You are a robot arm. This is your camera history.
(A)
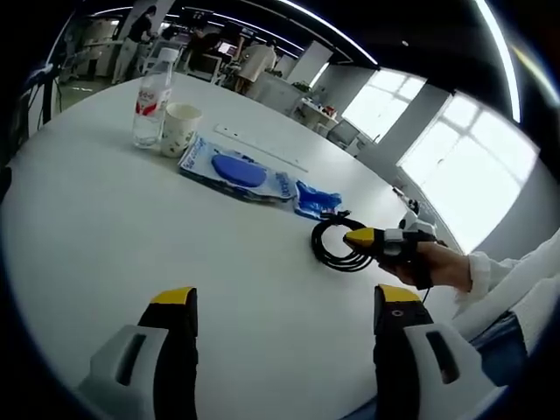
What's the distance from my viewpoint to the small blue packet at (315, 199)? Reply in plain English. It's 39.4 centimetres away.
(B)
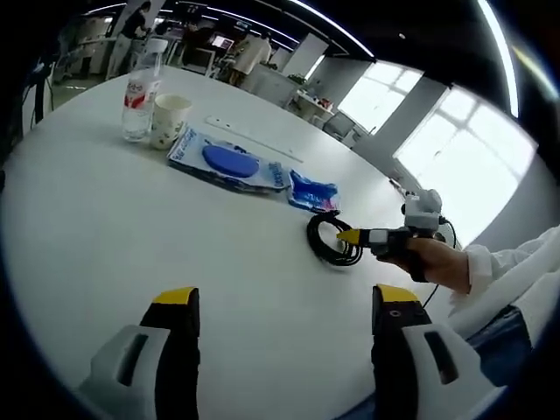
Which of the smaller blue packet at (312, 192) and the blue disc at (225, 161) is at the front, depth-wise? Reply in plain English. The blue disc is closest.
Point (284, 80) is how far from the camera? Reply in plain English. Somewhere near 136.1 centimetres.
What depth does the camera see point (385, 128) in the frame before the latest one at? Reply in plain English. I'd say 281.7 centimetres.
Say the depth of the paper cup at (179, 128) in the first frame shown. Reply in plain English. That's 23.0 centimetres.
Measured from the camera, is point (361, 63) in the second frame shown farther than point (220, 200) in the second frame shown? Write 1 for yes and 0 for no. 1
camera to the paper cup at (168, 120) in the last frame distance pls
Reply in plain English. 21.1 centimetres or so.
